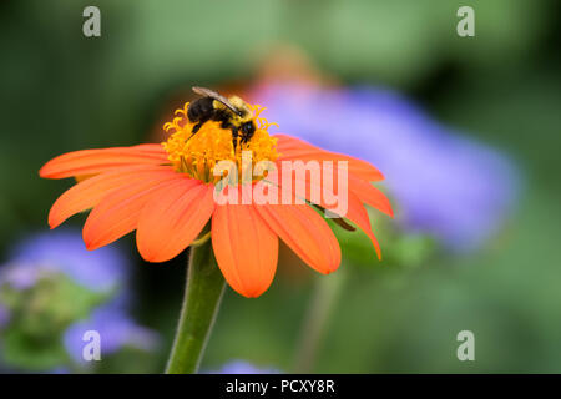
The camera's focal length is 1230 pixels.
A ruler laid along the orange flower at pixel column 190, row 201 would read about 63 millimeters.
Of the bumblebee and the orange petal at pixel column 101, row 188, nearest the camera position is the orange petal.
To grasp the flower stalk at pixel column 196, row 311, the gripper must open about 6 millimeters.
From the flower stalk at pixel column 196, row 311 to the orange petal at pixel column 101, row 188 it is 29 millimeters.
